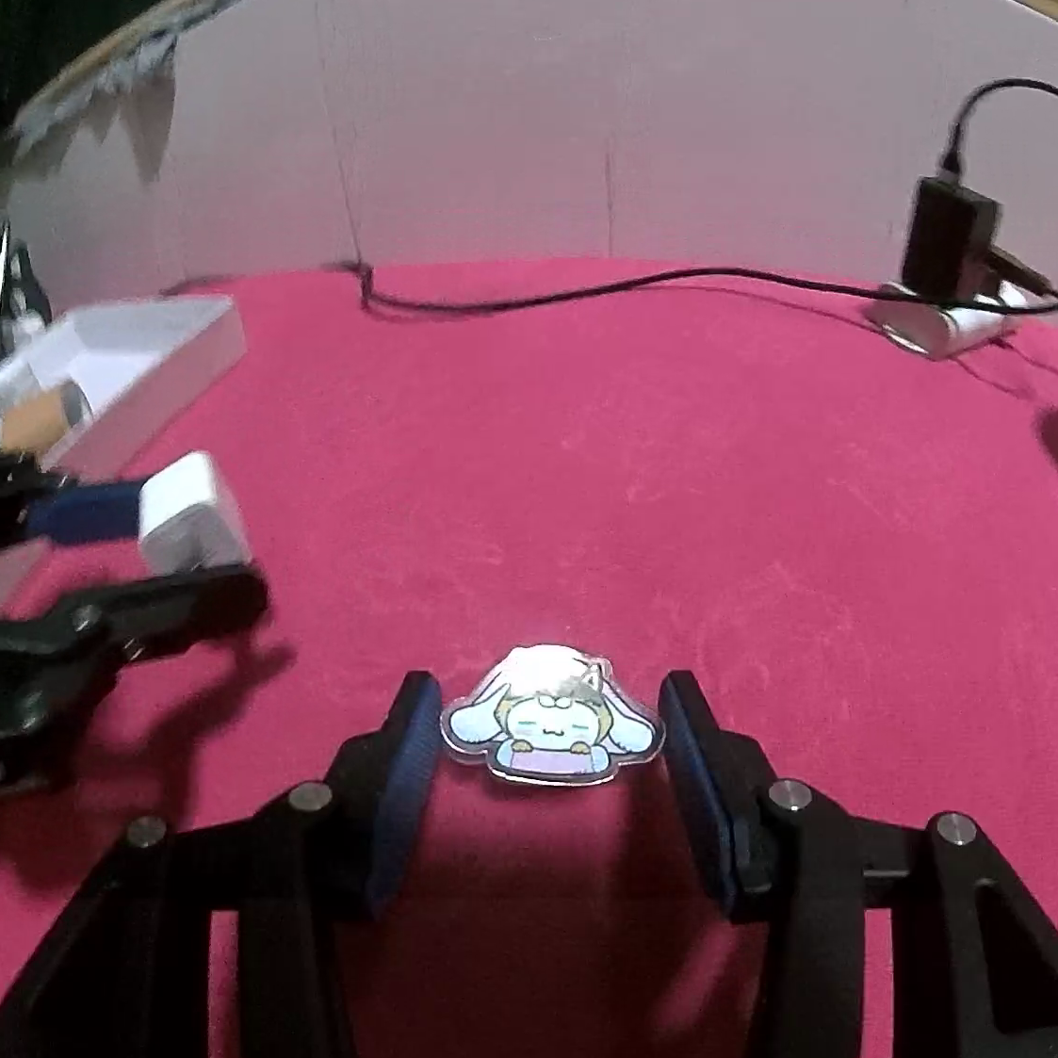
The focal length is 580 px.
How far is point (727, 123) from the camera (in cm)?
28.3
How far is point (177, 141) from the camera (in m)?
0.327
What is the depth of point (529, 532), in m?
0.190
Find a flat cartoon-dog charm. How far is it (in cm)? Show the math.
Position in the image: (553, 728)
Edge pixels: (499, 778), (614, 676)
Span in the image = sqrt((614 - 499)^2 + (778 - 676)^2) = 154 px
Real span ≈ 3.1 cm
Depth = focal length * real span / span in the image = 580 * 3.1 / 154 = 11.7 cm
